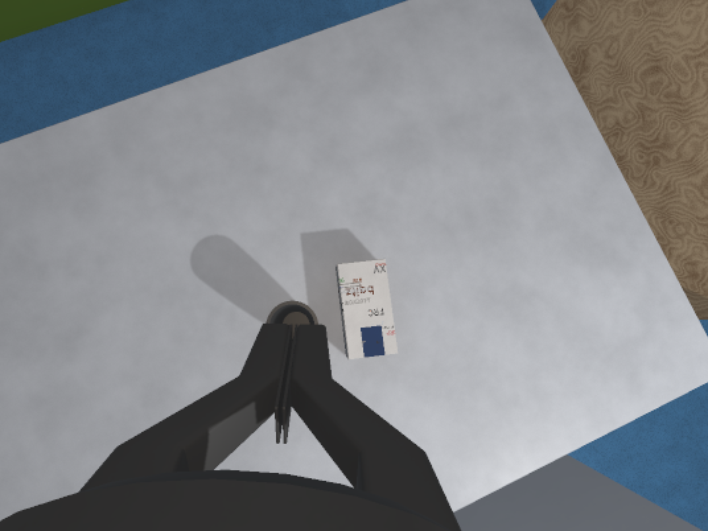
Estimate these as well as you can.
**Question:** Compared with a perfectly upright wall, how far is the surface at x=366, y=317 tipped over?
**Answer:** 90 deg.

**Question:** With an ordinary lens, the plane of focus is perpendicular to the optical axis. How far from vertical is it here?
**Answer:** 81 deg.

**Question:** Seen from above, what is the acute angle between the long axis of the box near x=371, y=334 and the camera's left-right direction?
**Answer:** 83 deg.

